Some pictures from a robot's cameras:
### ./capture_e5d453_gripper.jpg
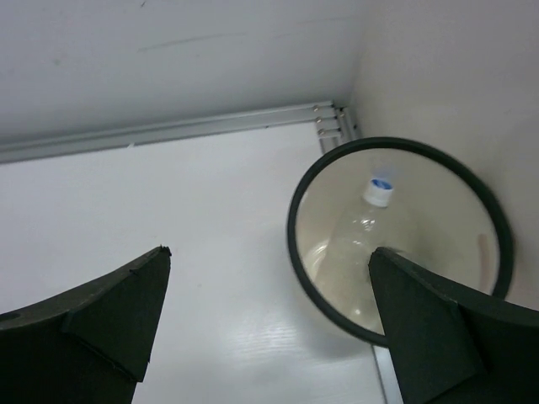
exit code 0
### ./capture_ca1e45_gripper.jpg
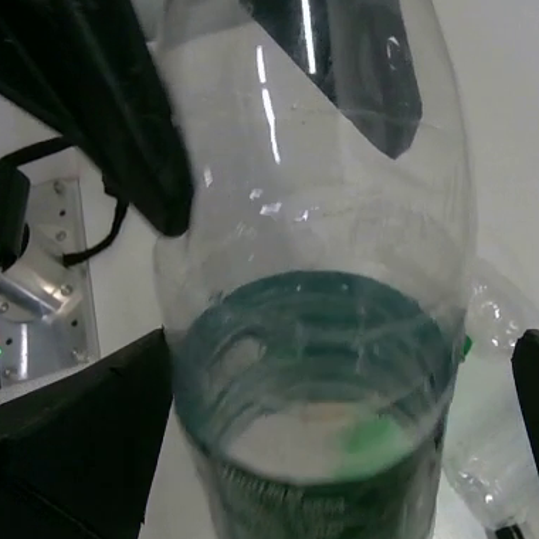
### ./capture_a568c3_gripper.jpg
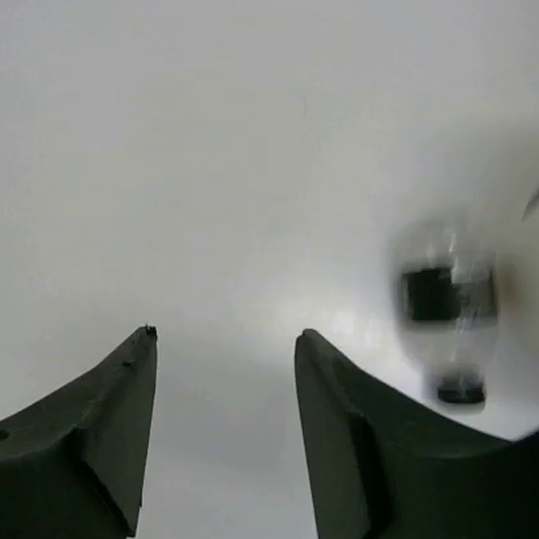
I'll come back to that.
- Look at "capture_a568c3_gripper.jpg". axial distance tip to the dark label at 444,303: 12.7 centimeters.
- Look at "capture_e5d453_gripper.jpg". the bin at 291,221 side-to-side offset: Right by 1.8 centimeters.
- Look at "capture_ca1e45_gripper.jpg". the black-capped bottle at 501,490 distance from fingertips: 36.9 centimeters.
